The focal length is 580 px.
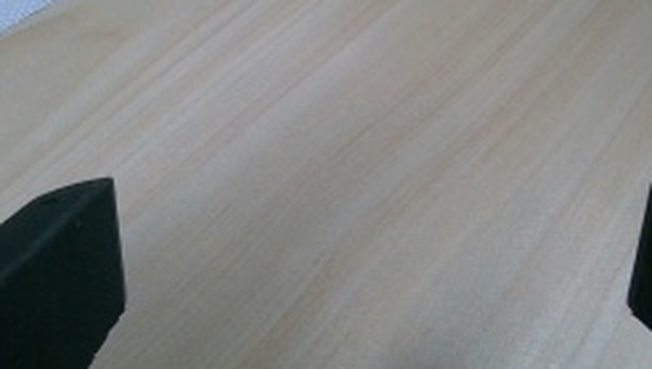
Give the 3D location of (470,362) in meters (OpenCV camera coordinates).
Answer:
(0.035, 0.043, 0.142)

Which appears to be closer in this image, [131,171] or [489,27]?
[131,171]

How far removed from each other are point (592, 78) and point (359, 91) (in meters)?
0.08

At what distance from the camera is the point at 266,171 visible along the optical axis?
0.524 feet

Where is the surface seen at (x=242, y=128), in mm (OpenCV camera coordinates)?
(-24, -16, 165)

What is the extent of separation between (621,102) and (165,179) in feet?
0.48

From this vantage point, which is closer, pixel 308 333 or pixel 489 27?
pixel 308 333

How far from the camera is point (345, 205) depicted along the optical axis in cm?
15.8

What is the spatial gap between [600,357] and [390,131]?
0.08 m

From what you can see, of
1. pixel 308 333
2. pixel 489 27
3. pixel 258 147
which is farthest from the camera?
pixel 489 27

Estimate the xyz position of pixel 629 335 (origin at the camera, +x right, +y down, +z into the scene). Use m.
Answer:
(0.079, 0.039, 0.150)

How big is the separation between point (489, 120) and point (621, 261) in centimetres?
5.5

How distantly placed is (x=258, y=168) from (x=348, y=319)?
0.05m

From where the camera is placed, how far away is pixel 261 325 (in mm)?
140

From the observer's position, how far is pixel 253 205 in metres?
0.15

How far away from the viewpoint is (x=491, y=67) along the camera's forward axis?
18.8 centimetres

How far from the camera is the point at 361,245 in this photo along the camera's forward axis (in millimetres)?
153

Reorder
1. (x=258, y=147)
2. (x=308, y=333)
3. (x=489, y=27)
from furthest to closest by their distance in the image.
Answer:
(x=489, y=27) → (x=258, y=147) → (x=308, y=333)

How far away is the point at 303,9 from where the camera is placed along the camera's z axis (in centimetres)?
19.0

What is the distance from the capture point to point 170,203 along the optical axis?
152 millimetres

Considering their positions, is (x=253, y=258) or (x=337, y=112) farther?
(x=337, y=112)

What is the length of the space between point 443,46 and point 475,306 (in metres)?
0.09

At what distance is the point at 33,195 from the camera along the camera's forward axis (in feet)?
0.49
